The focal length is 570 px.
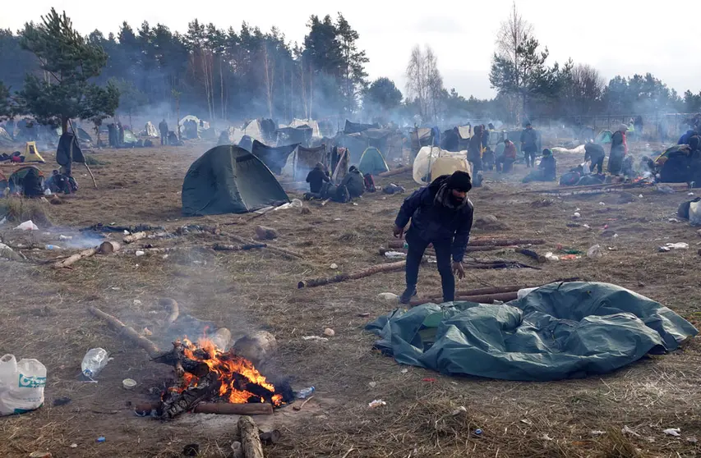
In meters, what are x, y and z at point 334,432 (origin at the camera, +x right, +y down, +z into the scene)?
(-0.10, 1.26, 3.55)

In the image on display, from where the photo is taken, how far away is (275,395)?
4.16 meters

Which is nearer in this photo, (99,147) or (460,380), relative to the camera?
(460,380)

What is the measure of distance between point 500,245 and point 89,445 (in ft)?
22.2

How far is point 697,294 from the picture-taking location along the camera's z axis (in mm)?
5965

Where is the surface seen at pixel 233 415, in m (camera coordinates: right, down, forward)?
(-0.78, 1.24, 3.82)

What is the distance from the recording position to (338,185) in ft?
48.9

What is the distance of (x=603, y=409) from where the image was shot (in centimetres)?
361

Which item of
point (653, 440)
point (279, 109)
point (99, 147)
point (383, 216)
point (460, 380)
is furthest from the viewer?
point (279, 109)

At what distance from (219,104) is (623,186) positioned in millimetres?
45806

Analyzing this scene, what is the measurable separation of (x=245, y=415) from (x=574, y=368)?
7.71 feet

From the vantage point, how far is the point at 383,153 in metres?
24.9

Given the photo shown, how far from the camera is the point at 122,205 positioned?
44.0ft

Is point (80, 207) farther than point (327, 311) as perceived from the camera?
Yes

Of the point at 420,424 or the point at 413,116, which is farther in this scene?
the point at 413,116

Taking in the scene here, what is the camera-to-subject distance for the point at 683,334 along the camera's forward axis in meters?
4.63

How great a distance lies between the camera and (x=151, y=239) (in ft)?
32.3

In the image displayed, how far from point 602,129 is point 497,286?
92.0ft

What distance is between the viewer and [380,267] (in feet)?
24.9

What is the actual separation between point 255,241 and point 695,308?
631 centimetres

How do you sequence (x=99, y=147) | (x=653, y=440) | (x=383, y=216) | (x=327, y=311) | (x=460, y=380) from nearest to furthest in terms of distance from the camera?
(x=653, y=440) < (x=460, y=380) < (x=327, y=311) < (x=383, y=216) < (x=99, y=147)

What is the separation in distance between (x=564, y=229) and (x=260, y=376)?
299 inches

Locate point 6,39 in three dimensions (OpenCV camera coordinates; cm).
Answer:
(-2977, -1638, 4962)
